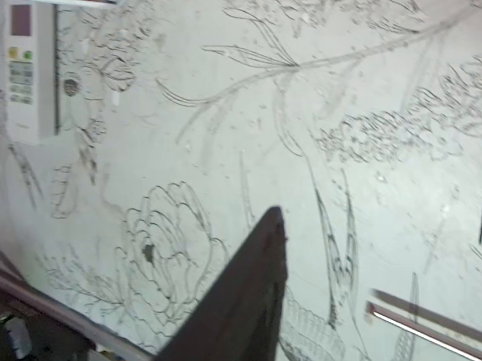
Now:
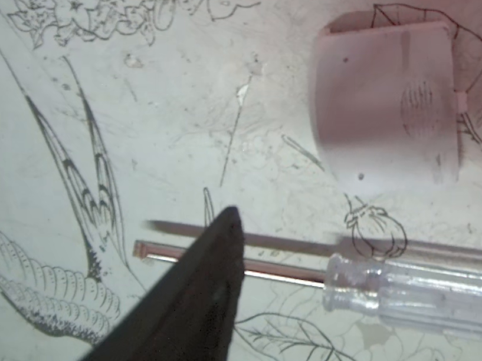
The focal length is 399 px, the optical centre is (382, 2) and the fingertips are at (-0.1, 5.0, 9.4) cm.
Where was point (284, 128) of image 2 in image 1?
[471, 239]
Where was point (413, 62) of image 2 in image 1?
out of view
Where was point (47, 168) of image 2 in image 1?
[317, 237]
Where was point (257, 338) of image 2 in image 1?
out of view
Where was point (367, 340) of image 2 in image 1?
out of view
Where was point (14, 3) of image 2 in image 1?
[321, 134]
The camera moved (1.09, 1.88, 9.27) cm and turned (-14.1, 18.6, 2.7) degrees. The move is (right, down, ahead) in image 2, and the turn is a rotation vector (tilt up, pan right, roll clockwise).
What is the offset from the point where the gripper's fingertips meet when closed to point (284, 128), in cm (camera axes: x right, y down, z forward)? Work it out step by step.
Same point in image 1: (471, 239)
Lens distortion: small
Without the rotation = (471, 239) rotated by (14.1, -18.6, -2.7) degrees = (345, 116)
Shift in x = 345 - 284 = 61 px
Pixels from centre = 345 - 382 = -37 px
Depth = (focal length * move right - pixels from centre * move ahead) / shift = (399 * 1.09 - (-37) * 9.27) / 61 = (434.91 - (-342.99)) / 61 = 777.9 / 61 = 12.8 cm
Right of the camera ~ -3.2 cm
Down from the camera ~ 3.8 cm
From the fingertips = (right, down, depth) - fingertips = (-3.2, 3.8, 12.8) - (-0.1, 5.0, 9.4) = (-3.1, -1.2, 3.4) cm
If I closed now, would that point be between the fingertips? no
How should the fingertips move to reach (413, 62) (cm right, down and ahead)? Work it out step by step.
Same point in image 1: out of view, so can't triangulate
Estimated depth ~ 11.8 cm
Right of the camera = (x - centre x) * depth / focal length = (413 - 382) * 11.8 / 399 = 0.9 cm
Down from the camera = (y - centre y) * depth / focal length = (62 - 2) * 11.8 / 399 = 1.8 cm
From the fingertips = (right, down, depth) - fingertips = (0.9, 1.8, 11.8) - (-0.1, 5.0, 9.4) = (1.0, -3.2, 2.4) cm
If I closed now, would that point be between the fingertips? no
